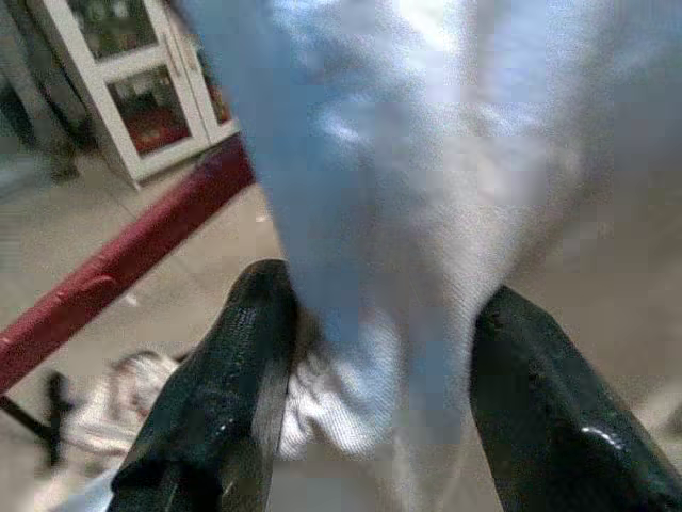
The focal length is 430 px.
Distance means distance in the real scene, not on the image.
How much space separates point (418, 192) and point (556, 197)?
3.0 centimetres

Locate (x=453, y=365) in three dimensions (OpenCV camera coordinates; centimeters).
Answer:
(2.0, 2.0, 7.7)

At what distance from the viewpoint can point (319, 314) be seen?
3.07 inches

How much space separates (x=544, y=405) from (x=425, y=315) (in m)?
0.02

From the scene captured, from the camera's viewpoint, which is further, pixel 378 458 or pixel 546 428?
pixel 378 458

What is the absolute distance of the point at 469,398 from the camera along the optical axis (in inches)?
3.16

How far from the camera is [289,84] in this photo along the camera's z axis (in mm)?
62

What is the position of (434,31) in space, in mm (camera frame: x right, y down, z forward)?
(14, -34, 66)

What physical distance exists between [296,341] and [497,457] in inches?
1.57

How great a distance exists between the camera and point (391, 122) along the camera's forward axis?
0.205ft

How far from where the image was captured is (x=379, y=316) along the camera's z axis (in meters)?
0.07

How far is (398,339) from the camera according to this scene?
76 mm

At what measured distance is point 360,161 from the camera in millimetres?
63

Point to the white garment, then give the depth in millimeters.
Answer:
[394,214], 66 millimeters

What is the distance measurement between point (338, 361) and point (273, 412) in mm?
14

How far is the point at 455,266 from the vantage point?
7.1 cm
